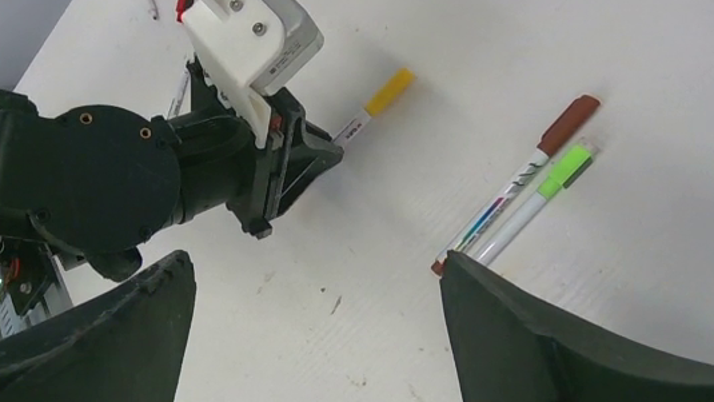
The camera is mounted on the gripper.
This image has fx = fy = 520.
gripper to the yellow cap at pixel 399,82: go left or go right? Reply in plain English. Relative to the gripper, the yellow cap at pixel 399,82 is on the right.
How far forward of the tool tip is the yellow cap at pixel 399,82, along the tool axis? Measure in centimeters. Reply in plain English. The approach depth from the fingertips to the yellow cap at pixel 399,82 is about 23.5 centimetres.
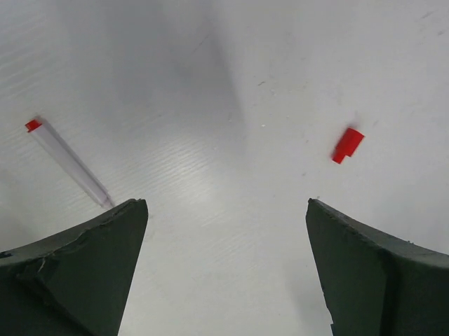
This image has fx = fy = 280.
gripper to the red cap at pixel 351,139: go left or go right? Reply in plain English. Relative to the gripper, the red cap at pixel 351,139 is on the right.
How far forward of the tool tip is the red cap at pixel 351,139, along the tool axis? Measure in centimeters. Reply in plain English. The approach depth from the fingertips to the red cap at pixel 351,139 is about 10.2 centimetres.
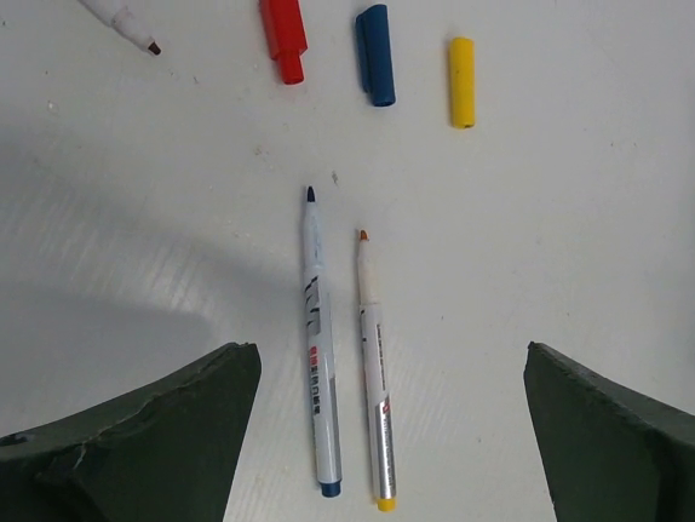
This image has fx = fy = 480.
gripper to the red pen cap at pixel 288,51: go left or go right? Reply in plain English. Relative to the gripper, the red pen cap at pixel 288,51 is on the left.
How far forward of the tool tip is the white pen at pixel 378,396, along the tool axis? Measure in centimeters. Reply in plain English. The approach depth from the fingertips to the white pen at pixel 378,396 is about 2.3 centimetres.
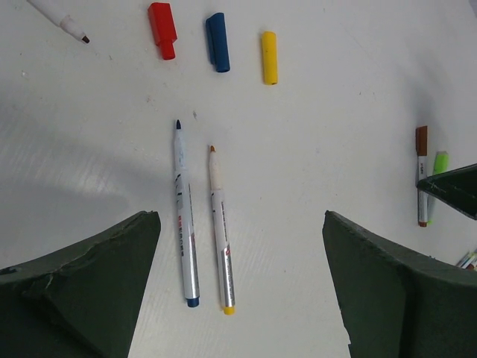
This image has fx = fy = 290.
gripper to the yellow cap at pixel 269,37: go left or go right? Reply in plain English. Relative to the gripper, the yellow cap at pixel 269,37 is on the right.
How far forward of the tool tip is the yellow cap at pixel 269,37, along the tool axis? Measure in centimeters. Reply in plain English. The approach depth from the fingertips to the yellow cap at pixel 269,37 is about 16.7 centimetres.
